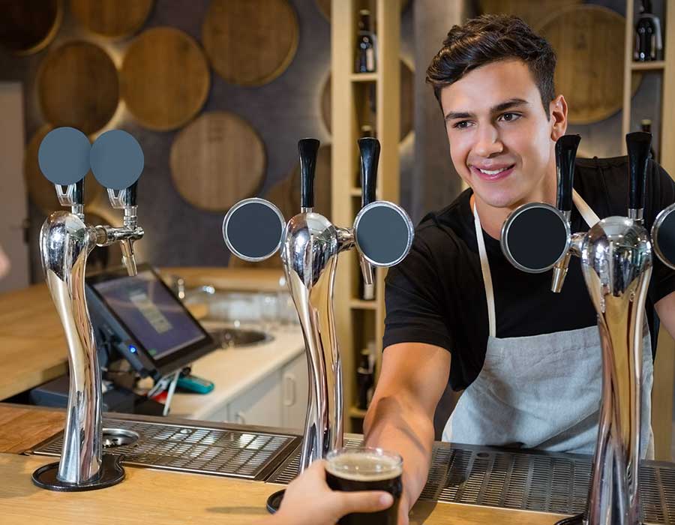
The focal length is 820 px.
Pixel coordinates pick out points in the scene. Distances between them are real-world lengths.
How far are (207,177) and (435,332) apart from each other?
4.29 meters

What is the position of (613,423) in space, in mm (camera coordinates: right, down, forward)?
(361, 211, 1070)

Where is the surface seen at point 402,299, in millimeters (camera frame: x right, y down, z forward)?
(128, 73, 1613)

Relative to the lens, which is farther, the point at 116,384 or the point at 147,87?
the point at 147,87

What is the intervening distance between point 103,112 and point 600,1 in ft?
11.1

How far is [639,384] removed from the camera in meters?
1.07

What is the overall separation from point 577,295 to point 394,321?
1.38ft

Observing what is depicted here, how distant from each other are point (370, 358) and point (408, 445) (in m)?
2.74

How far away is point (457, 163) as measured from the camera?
1.62m

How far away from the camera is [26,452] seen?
1513mm

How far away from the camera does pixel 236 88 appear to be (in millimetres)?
5527

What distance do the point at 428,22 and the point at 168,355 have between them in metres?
1.80

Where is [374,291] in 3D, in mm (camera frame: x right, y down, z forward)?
(177, 137, 3891)

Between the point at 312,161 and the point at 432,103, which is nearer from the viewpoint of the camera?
the point at 312,161

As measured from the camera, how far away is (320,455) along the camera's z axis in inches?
48.1

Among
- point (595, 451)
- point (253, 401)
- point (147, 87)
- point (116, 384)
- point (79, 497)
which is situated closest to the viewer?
point (595, 451)

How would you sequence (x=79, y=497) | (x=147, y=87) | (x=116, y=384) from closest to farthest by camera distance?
1. (x=79, y=497)
2. (x=116, y=384)
3. (x=147, y=87)

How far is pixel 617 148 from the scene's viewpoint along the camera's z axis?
4508 millimetres

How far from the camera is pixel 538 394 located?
174cm

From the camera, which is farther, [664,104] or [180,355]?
[664,104]

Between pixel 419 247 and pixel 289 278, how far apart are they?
1.92ft

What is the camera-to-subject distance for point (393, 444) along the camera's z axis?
4.28 ft

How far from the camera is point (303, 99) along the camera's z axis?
5.43 metres
